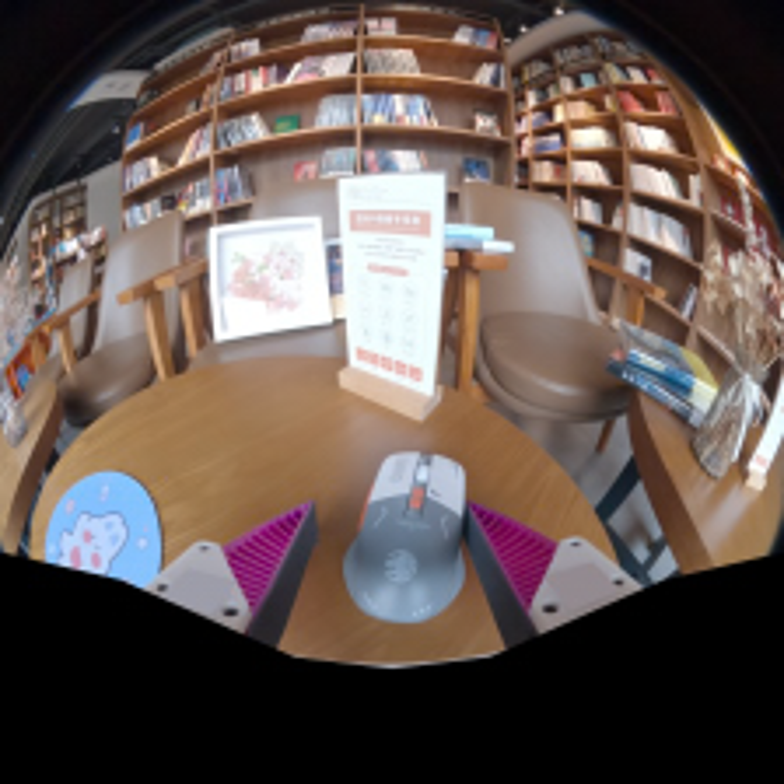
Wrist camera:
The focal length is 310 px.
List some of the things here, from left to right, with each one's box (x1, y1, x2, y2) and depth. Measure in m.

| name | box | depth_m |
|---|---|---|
| brown leather chair | [161, 178, 346, 371] | 0.742 |
| white framed floral picture | [210, 217, 332, 343] | 0.650 |
| book | [294, 161, 318, 182] | 1.445 |
| white sign with wooden base | [340, 172, 444, 420] | 0.223 |
| gray computer mouse | [343, 452, 466, 623] | 0.127 |
| book | [444, 224, 494, 242] | 0.529 |
| book | [444, 234, 514, 256] | 0.512 |
| brown leather chair | [458, 182, 665, 424] | 0.651 |
| book | [578, 228, 595, 259] | 2.065 |

